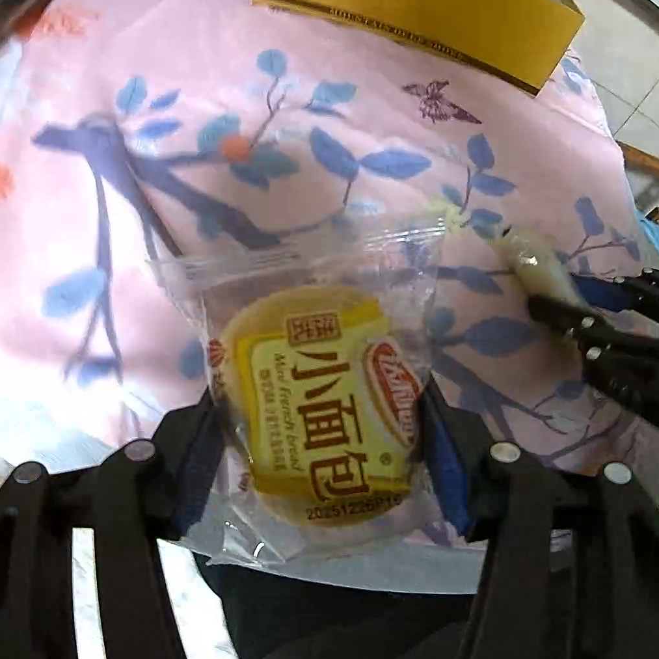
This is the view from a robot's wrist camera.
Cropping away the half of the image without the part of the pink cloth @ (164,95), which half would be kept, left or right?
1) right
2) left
2)
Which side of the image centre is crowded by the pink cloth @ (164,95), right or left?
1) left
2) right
1)
